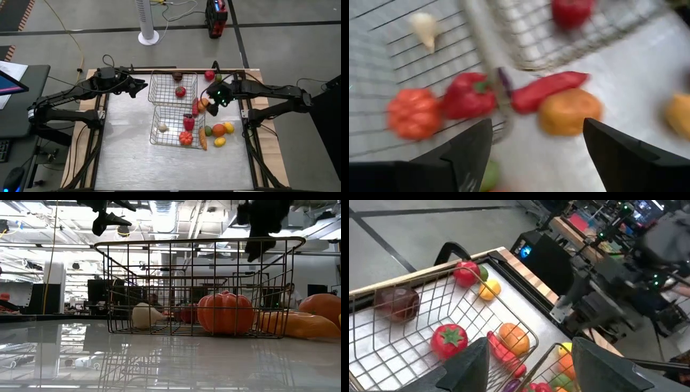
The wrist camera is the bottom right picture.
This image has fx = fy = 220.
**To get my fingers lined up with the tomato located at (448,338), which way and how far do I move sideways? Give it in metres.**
Left: 0.125 metres

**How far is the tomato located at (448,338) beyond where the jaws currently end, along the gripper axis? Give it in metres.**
0.259 metres

